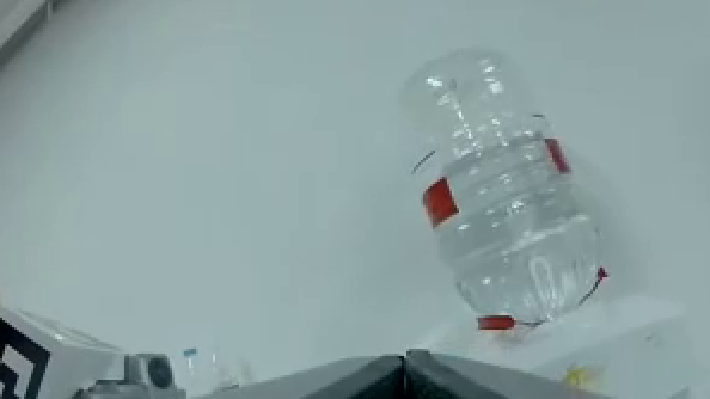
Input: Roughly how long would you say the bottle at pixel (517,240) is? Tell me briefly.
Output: It's 0.427 m long.
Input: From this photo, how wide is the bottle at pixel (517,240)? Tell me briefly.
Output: roughly 0.226 m
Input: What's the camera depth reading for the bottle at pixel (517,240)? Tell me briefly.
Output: Approximately 0.483 m.
